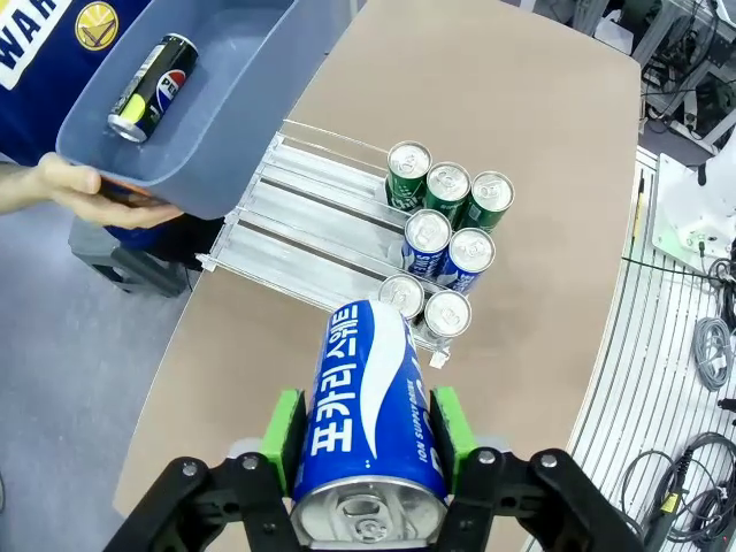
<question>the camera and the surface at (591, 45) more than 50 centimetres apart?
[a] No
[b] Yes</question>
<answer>b</answer>
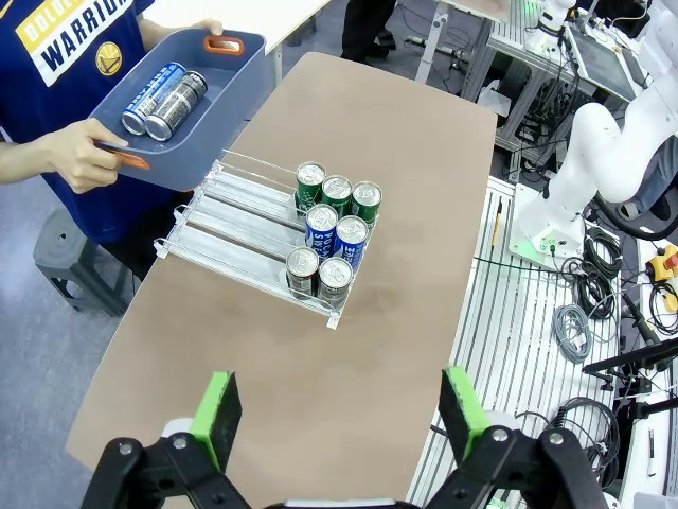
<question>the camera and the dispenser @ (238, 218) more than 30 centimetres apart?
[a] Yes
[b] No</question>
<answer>a</answer>
